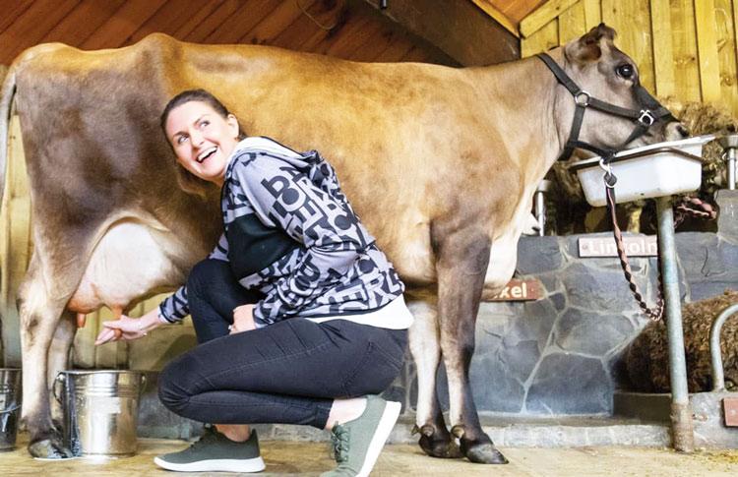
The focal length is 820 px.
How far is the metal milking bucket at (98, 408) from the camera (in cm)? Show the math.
Edges: (52, 391), (142, 391)
Physical size ≈ 28.9 cm
Size in the image = 142 - 52 = 90 px
Distance from the camera = focal length * physical size / size in the image = 820 * 28.9 / 90 = 263.3 cm
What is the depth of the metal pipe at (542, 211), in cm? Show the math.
Edges: (544, 179), (538, 235)
Physical size ≈ 34.5 cm
Size in the image = sqrt((544 - 538)^2 + (235 - 179)^2) = 56 px
Distance from the camera = focal length * physical size / size in the image = 820 * 34.5 / 56 = 505.2 cm
